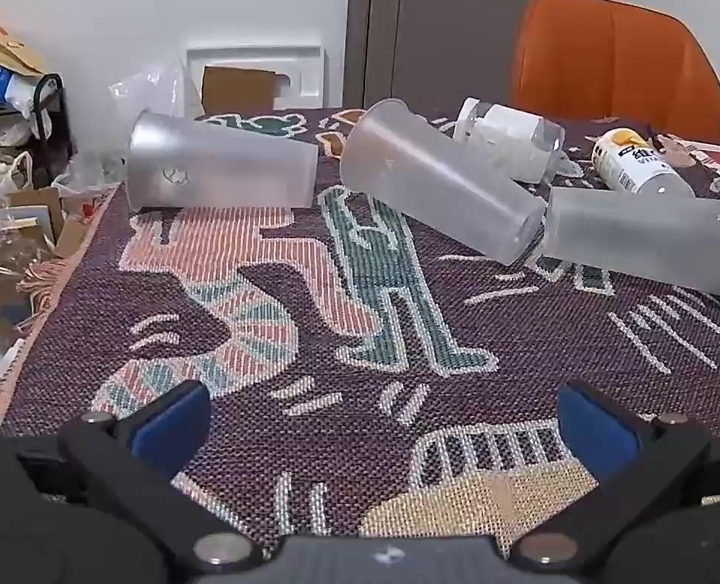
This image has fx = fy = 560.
In this image, the depth of the orange chair at <617, 69> is roughly 75.5cm.
The nearer to the camera, of pixel <267, 275> and pixel <148, 80>, is pixel <267, 275>.
Seen from the camera, of pixel <512, 369> and pixel <697, 155> the further one is pixel <697, 155>.
